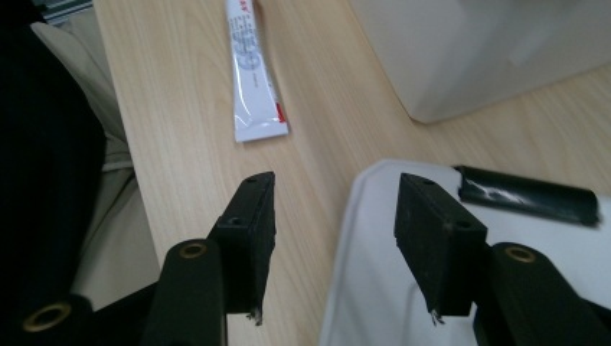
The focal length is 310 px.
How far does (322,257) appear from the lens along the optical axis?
0.188 m

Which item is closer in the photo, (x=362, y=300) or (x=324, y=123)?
(x=362, y=300)

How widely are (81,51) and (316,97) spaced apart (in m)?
0.292

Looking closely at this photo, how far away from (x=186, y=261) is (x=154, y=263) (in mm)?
245

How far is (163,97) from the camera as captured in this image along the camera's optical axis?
8.84 inches

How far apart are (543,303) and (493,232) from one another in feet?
0.402

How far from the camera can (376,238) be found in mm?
164

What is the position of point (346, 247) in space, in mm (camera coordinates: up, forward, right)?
(-40, 168, 22)

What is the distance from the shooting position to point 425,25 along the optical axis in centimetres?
15.1

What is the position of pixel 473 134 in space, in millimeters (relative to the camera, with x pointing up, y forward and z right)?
(25, 205, 111)

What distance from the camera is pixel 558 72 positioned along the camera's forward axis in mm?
185

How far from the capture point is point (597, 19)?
128 millimetres

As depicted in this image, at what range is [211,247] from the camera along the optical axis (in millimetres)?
68

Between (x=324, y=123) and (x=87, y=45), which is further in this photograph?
(x=87, y=45)

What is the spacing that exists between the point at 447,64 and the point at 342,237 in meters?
0.109

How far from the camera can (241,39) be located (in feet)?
0.706

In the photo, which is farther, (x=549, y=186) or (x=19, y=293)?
(x=19, y=293)
